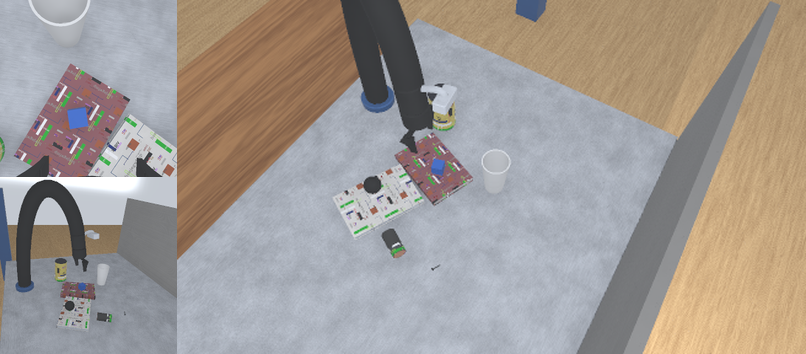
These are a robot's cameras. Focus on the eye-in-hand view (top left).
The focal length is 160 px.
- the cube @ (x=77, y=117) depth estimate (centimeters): 24.4
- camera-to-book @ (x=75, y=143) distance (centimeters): 27.0
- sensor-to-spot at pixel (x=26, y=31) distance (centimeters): 28.9
